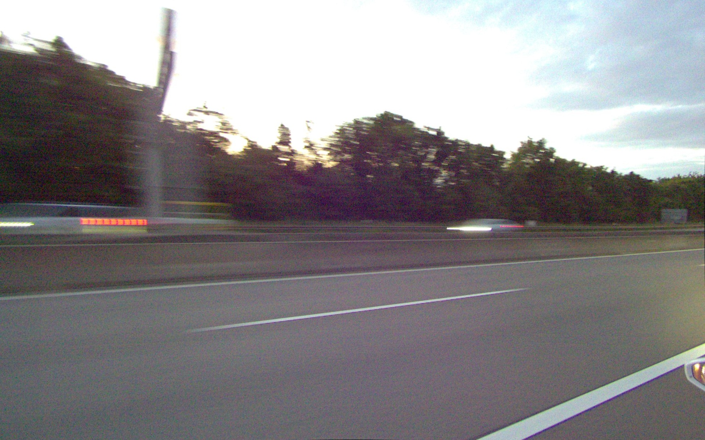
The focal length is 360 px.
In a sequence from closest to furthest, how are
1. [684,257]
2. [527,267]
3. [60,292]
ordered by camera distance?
[60,292], [527,267], [684,257]

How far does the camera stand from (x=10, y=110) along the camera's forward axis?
3007cm

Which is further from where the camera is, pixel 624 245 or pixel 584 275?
pixel 624 245

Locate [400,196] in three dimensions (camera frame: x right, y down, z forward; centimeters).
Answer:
(550, -307, 4380)

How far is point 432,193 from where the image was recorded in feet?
159

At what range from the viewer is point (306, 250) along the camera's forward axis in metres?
10.1

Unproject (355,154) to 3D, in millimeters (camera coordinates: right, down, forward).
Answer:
(92, -8079, 44373)

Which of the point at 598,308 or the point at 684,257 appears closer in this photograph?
the point at 598,308

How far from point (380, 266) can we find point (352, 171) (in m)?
32.1

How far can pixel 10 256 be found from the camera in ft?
22.8

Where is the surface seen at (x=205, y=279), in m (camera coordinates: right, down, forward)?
(-3.55, 1.31, 8.57)

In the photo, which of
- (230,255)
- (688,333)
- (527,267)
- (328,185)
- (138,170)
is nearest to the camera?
(688,333)

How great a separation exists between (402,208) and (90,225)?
32.7 metres

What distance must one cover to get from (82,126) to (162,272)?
98.3ft

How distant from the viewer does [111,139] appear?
3113 centimetres

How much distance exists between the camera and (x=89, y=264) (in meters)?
7.59

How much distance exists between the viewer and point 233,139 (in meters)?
36.8

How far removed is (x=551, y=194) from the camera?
62938mm

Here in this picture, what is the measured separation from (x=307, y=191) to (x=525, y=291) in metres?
34.4

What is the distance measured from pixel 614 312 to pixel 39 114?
1657 inches

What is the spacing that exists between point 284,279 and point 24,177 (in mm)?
32889

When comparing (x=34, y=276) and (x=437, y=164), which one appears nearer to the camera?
(x=34, y=276)

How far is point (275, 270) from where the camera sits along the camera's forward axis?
9494 mm
